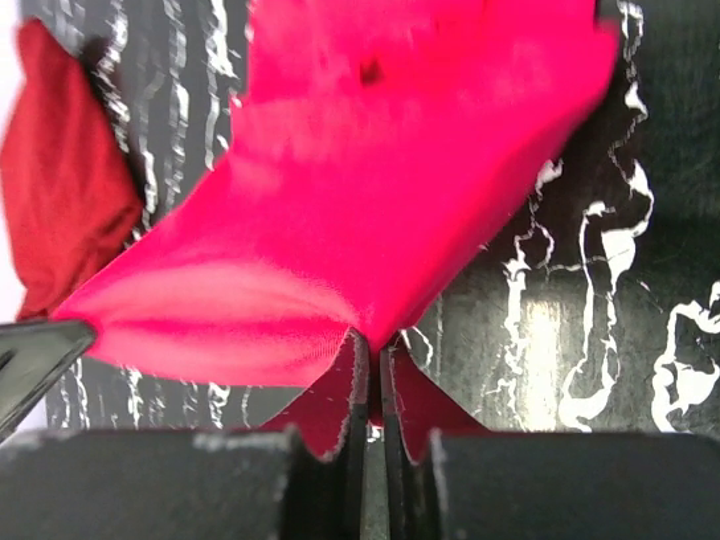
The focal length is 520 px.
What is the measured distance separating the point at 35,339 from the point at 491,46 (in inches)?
10.40

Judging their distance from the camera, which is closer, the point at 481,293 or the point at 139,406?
the point at 481,293

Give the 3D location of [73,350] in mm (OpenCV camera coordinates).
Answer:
(-148, 41, 271)

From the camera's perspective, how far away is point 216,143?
39.6cm

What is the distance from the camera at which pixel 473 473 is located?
3.8 cm

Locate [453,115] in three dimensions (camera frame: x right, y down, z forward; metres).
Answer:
(0.042, -0.069, 0.229)

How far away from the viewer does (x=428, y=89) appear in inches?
9.75

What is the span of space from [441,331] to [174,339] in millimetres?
135

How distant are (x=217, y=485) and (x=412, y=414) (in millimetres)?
55

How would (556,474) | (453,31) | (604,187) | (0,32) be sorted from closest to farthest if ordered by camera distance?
(556,474) → (604,187) → (453,31) → (0,32)

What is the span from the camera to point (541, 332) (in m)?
0.24

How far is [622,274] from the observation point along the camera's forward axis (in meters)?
0.22

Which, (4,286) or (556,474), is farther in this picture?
(4,286)

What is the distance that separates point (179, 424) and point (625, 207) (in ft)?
1.32

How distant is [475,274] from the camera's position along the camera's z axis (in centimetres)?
26.3

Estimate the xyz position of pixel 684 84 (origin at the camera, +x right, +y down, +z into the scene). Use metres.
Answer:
(0.127, -0.073, 0.197)

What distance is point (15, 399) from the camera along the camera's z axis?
264 millimetres

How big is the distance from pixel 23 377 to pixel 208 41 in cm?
26.7

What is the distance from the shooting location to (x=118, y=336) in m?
0.27

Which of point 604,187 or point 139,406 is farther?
point 139,406

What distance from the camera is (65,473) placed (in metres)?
0.03

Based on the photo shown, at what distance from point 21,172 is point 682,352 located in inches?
25.19

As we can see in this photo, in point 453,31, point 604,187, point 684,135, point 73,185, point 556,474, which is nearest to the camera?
point 556,474
